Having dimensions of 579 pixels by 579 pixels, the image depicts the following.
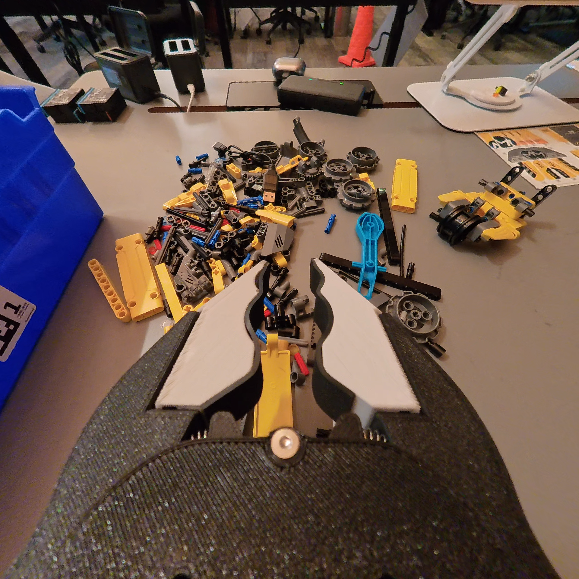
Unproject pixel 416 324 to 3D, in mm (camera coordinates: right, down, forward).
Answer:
(91, 25, 175)

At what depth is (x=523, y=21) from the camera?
3076 mm

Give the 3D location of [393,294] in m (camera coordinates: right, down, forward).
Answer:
(0.087, 0.004, 0.202)

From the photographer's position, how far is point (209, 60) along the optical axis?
8.410ft

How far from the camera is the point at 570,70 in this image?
467mm

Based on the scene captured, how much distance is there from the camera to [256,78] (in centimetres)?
44.8

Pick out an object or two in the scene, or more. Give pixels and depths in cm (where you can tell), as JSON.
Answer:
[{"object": "yellow panel", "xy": [273, 385], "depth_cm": 15.8}, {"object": "blue bin", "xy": [37, 225], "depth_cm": 17.5}, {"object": "grey table", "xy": [469, 344], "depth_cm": 18.0}, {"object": "grey wheel", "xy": [413, 313], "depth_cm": 18.3}, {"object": "small yellow assembly", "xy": [482, 216]}, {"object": "black beam", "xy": [381, 276], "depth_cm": 20.4}]

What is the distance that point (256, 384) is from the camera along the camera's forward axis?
7.1 centimetres

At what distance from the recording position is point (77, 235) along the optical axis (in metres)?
0.212

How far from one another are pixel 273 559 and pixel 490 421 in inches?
6.99

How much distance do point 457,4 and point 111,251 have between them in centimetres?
545.1

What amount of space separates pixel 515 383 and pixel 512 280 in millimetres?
94

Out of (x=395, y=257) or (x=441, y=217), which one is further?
(x=441, y=217)

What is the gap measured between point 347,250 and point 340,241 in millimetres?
13

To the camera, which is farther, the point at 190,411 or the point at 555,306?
the point at 555,306

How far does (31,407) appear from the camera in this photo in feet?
0.509

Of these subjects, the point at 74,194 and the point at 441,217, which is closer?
the point at 74,194

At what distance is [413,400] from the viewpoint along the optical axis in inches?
2.55
